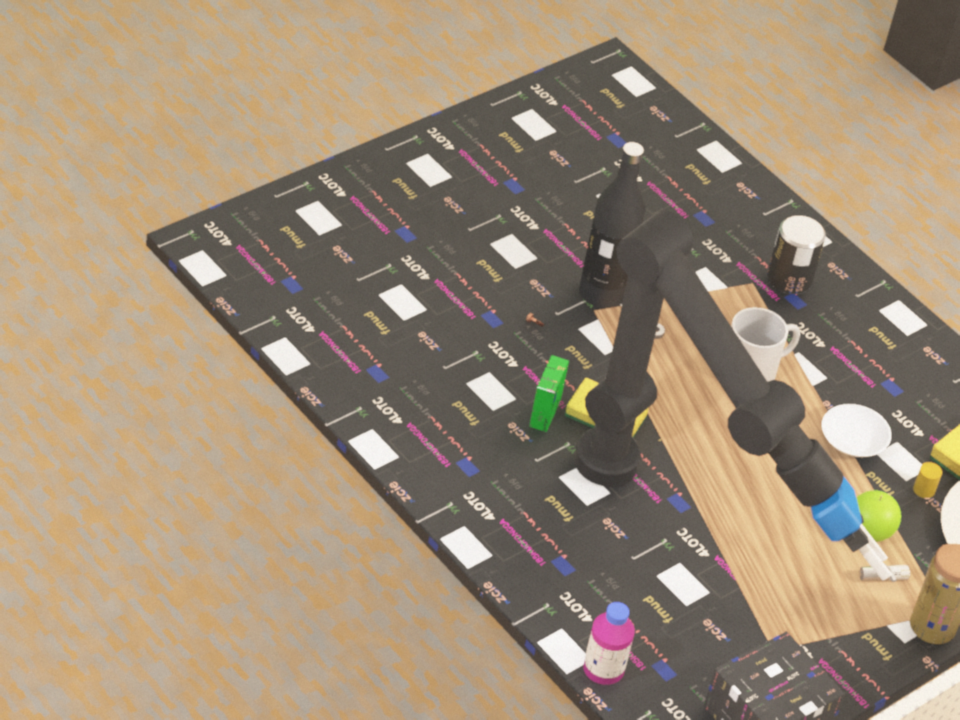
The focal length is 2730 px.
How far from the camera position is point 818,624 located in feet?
12.760

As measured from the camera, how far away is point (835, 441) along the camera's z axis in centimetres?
414.0

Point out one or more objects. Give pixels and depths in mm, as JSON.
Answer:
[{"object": "can", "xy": [796, 254], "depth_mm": 4298}, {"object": "bottle", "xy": [609, 645], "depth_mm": 3707}]

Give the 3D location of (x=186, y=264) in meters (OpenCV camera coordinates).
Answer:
(-0.457, -0.149, 4.243)

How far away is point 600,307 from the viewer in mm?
4289

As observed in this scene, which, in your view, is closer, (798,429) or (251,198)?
(798,429)

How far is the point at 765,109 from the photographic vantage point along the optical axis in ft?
19.339

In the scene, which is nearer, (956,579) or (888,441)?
(956,579)

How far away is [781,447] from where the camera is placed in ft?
12.017

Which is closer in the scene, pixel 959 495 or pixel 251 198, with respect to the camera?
pixel 959 495

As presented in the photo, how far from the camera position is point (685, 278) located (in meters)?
3.700

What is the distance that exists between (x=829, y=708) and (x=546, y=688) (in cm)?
109.0

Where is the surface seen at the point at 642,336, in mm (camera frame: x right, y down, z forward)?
(228, -33, 3825)

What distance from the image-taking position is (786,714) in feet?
12.013

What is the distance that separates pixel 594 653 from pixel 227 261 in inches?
37.11

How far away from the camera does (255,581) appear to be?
4810mm

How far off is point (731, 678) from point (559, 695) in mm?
1054

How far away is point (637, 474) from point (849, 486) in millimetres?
405
